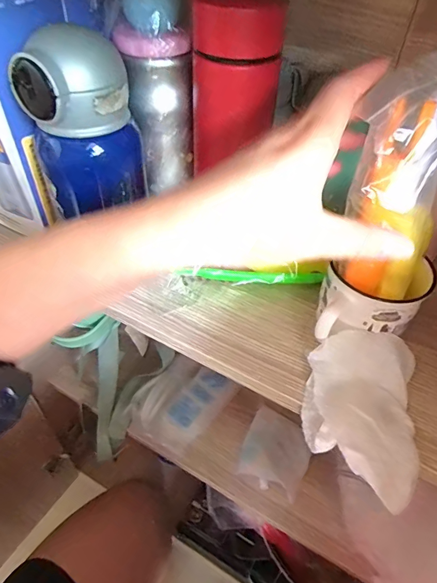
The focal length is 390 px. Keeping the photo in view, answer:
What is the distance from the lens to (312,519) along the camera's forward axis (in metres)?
0.46

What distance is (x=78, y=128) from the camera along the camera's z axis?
0.27m

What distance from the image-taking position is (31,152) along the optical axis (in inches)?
12.13

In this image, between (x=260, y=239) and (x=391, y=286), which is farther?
(x=391, y=286)

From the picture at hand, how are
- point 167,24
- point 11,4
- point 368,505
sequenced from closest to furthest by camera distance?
point 11,4 < point 167,24 < point 368,505

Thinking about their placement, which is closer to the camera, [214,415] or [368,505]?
[368,505]

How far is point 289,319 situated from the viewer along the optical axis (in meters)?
0.33

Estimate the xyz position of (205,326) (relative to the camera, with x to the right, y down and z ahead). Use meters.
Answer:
(-0.011, 0.028, 0.318)

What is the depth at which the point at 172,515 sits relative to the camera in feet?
2.13

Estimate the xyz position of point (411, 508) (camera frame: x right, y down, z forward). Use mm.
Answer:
(198, 222, 405)

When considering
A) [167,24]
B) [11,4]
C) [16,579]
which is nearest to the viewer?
[11,4]

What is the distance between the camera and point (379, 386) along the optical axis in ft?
0.90

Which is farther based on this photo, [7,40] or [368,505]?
[368,505]

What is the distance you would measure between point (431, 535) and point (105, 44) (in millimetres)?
505

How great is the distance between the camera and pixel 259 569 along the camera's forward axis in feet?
1.95

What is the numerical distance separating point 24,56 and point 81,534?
0.62 meters

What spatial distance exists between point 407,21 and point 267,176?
24.9 centimetres

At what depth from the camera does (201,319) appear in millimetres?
322

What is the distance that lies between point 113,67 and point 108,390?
38.2 cm

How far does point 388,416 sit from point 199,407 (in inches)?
11.96

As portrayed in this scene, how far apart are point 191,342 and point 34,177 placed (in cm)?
18.7

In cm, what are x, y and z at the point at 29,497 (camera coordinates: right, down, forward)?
(-30.1, 32.8, 62.8)

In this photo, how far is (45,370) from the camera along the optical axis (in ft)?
1.76
